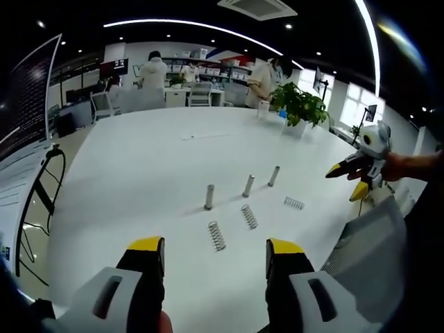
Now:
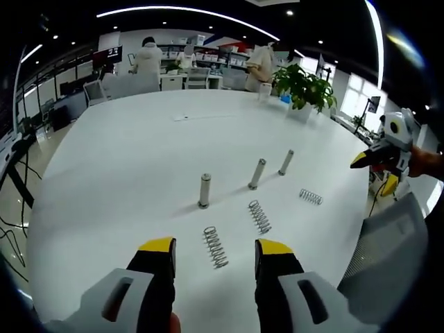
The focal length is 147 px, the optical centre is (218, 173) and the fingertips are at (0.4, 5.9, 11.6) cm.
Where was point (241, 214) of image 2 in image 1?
[236, 215]
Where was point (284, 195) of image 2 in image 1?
[271, 202]
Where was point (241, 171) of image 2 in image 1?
[236, 183]
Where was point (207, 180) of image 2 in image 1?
[211, 189]
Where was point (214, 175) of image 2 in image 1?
[216, 186]
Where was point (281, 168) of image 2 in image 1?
[270, 180]
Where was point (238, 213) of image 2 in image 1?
[233, 214]
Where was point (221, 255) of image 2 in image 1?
[221, 241]
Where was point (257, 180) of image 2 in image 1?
[249, 190]
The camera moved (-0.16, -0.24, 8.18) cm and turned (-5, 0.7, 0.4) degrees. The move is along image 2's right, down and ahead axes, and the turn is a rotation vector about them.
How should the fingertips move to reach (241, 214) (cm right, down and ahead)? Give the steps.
Same point in image 1: (236, 215)
Lens distortion: small
Corrected for the turn = (236, 215) rotated by (5, -0.7, -0.4) degrees = (234, 201)
Parallax in y = 201 − 214 = -13 px
Pixels from centre = 201 − 173 = 28 px
Depth = (focal length × move down − pixels from centre × move ahead) / parallax = (147 × (-0.24) − 28 × 8.18) / (-13) = (-35.28 − 229.04) / (-13) = -264.32 / (-13) = 20.3 cm
Right of the camera ≈ 3.3 cm
Down from the camera ≈ 5.9 cm
Offset = (right, down, depth) − fingertips = (3.3, 5.9, 20.3) − (0.4, 5.9, 11.6) = (2.9, 0.0, 8.7) cm
Between the fingers? no
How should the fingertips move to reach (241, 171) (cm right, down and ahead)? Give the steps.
Same point in image 1: (236, 183)
Lens distortion: small
Corrected for the turn = (236, 183) rotated by (5, -0.7, -0.4) degrees = (234, 170)
Parallax in x = 234 − 241 = -7 px, too small to triangulate
Depth ≈ 28.7 cm
Right of the camera = (x − centre x) × depth / focal length = (241 − 218) × 28.7 / 147 = 4.5 cm
Down from the camera = (y − centre y) × depth / focal length = (171 − 173) × 28.7 / 147 = -0.4 cm
Offset = (right, down, depth) − fingertips = (4.5, -0.4, 28.7) − (0.4, 5.9, 11.6) = (4.1, -6.3, 17.1) cm
Between the fingers? no
